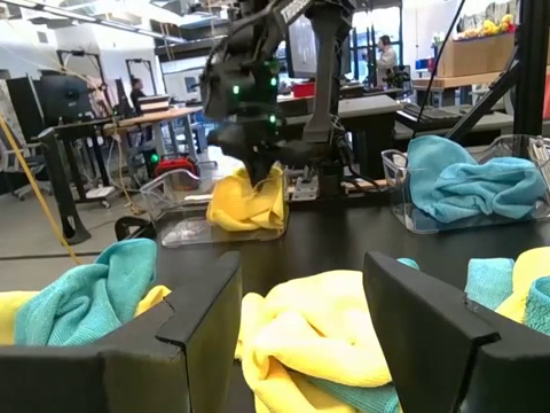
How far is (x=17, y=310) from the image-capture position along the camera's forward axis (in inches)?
13.51

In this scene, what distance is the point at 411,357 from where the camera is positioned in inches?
3.09

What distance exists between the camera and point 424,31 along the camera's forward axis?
380.8 cm

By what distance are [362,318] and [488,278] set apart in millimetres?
169

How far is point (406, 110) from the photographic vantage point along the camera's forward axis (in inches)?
45.06

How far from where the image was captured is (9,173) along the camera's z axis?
206.92 inches

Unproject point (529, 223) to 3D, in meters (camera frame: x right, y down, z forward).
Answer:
(0.378, 0.025, 0.548)

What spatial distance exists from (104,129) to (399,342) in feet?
13.789

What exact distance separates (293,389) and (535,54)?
0.688 metres

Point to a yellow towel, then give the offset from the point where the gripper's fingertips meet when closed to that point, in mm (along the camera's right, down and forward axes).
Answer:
(245,197), offset (-60, -35, 530)

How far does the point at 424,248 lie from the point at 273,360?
332 millimetres

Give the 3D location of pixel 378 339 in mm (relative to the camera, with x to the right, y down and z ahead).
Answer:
(27, 35, 96)

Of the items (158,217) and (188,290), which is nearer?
(188,290)

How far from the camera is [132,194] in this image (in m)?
4.497

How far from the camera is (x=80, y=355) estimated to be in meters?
0.034

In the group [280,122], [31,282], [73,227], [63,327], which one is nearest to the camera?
[63,327]

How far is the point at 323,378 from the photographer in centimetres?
24.5

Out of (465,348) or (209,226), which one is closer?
(465,348)
